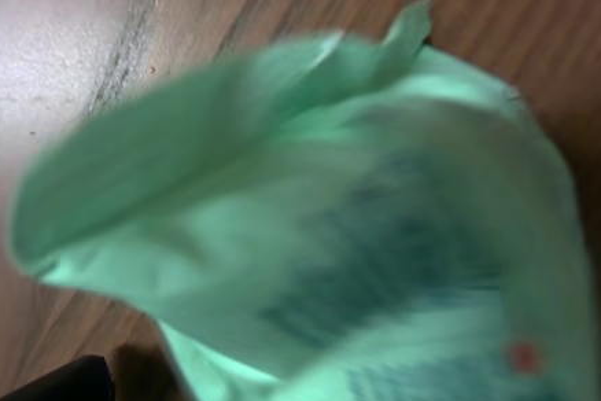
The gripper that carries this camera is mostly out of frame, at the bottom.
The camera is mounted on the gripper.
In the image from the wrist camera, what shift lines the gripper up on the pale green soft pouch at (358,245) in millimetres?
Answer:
Right by 6 mm and up by 36 mm
